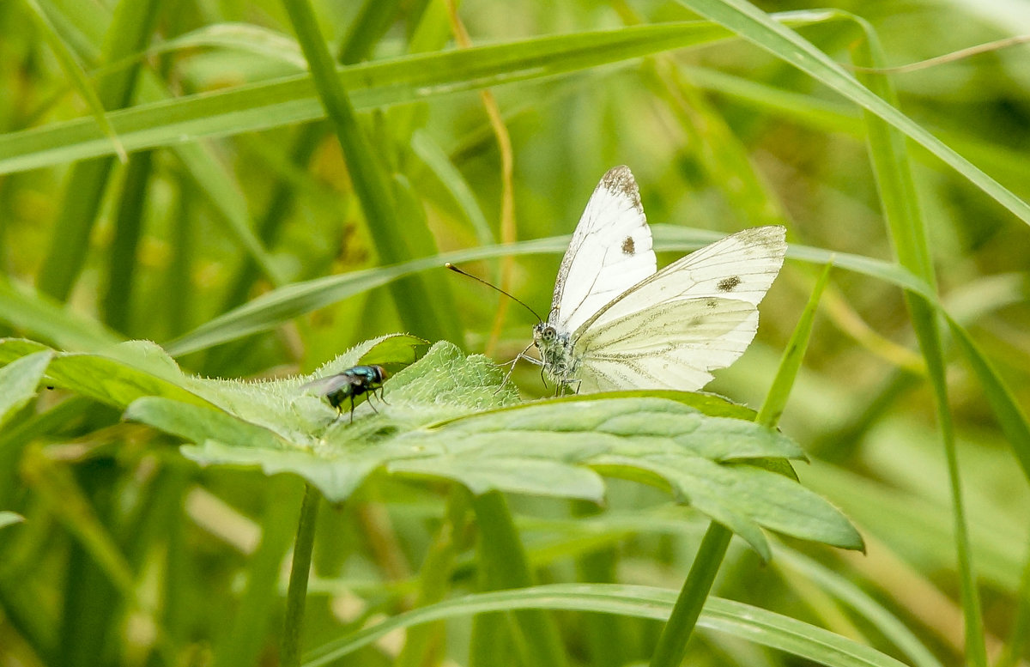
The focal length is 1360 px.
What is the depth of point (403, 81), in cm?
14.6
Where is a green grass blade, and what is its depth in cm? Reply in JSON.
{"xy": [381, 275], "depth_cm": 13.9}
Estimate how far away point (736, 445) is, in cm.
10.0
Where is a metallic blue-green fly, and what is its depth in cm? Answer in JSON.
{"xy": [349, 386], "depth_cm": 11.1}
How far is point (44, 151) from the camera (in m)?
0.140
